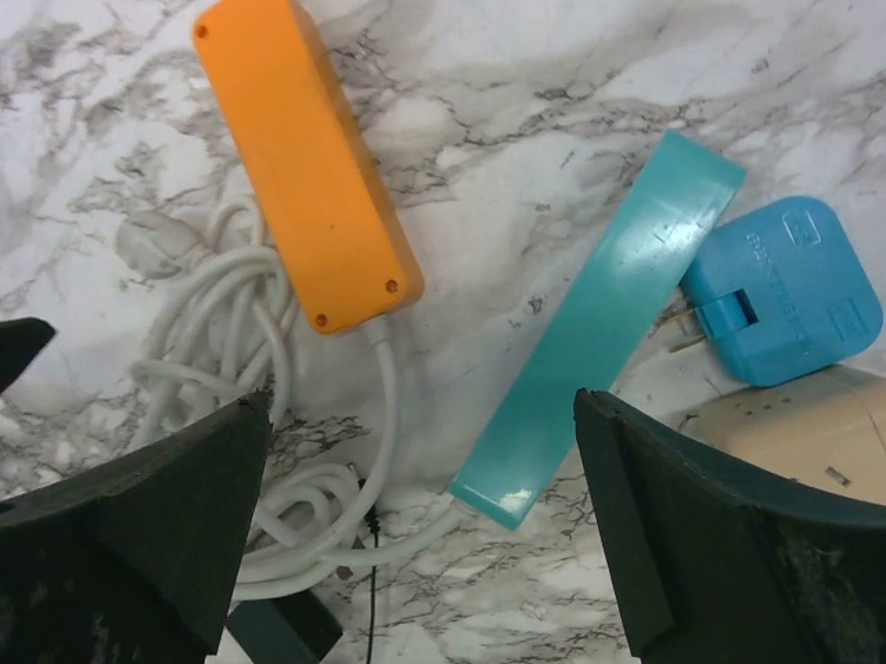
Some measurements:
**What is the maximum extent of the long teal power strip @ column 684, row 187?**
About 6.0 inches.

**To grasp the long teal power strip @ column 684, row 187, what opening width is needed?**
About 1.2 inches.

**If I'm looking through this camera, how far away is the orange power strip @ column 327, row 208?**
I'd estimate 9.3 inches.

